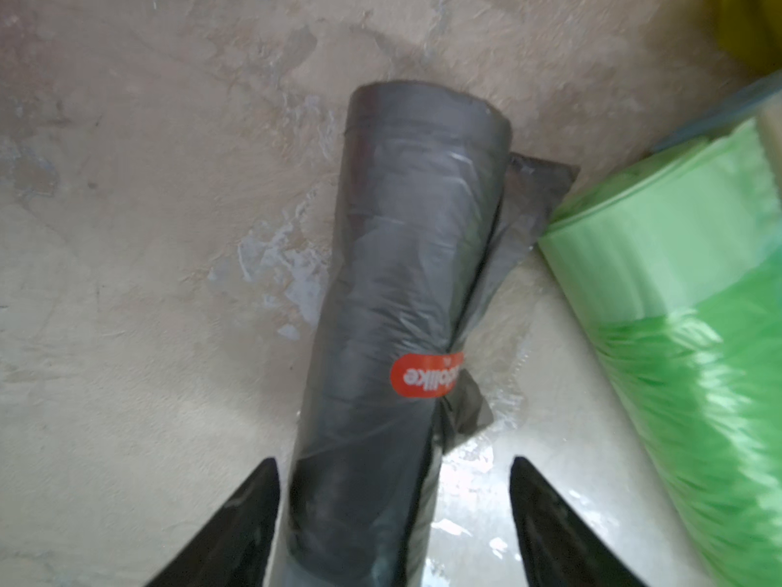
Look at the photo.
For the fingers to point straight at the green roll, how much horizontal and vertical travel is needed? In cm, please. right: 5.9, then up: 6.2
